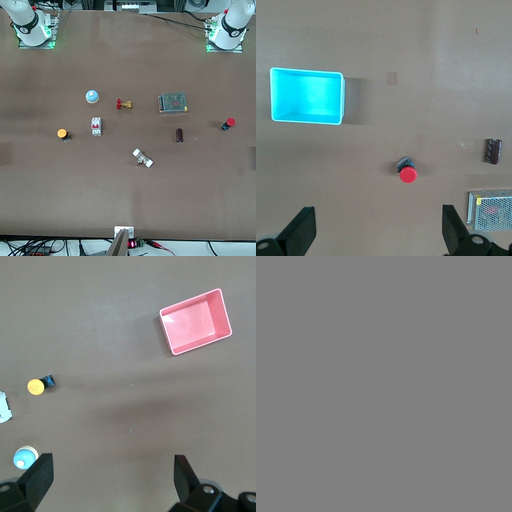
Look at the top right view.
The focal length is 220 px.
distance to point (338, 171) minus distance to the cyan box @ (341, 96) (centimetres) = 9.2
point (258, 32) camera distance (centimetres) = 49.3
the red button @ (408, 173) z-depth (centimetres) = 48.2
est. distance the red button @ (408, 173) to the cyan box @ (341, 96) (centimetres) = 22.6
point (435, 157) depth (from camera) (centimetres) = 55.5
depth of point (402, 40) (centimetres) = 50.1
measured depth of point (418, 66) (centimetres) = 51.2
